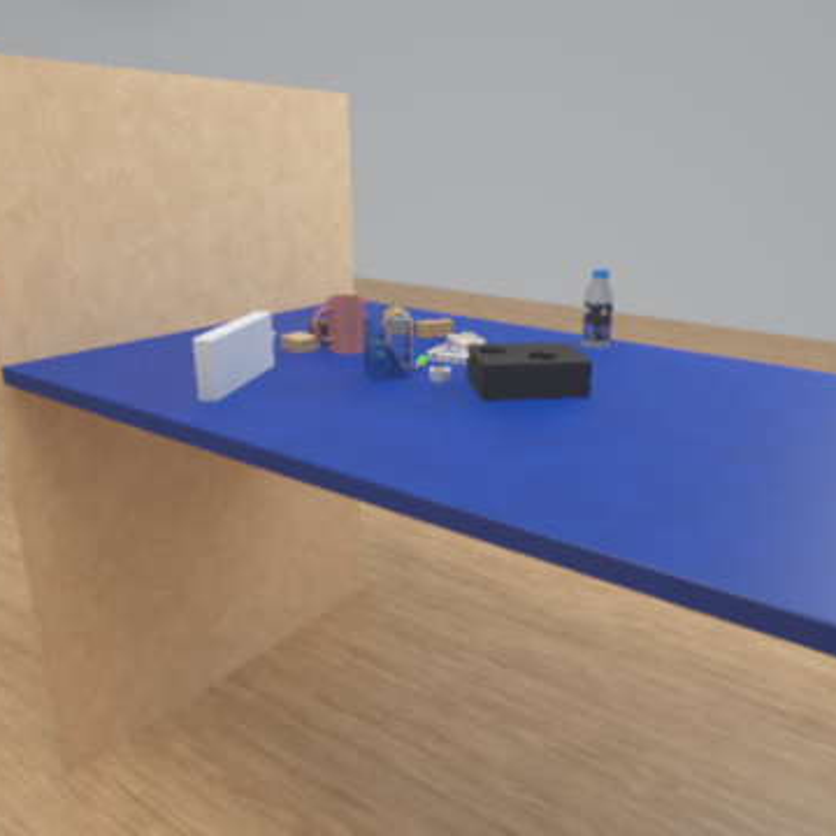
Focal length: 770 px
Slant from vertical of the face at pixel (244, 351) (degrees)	0°
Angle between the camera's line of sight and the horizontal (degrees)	19°
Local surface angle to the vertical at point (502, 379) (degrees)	0°
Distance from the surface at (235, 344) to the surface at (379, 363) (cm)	21 centimetres
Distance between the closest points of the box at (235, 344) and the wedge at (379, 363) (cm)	15 centimetres
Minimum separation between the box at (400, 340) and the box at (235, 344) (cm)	18 centimetres
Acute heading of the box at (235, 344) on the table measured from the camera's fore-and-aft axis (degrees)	13°
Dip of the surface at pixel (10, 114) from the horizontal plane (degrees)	90°
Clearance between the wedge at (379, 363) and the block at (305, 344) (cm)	17 centimetres
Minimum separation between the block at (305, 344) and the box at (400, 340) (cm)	16 centimetres
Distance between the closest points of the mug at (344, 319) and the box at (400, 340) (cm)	10 centimetres
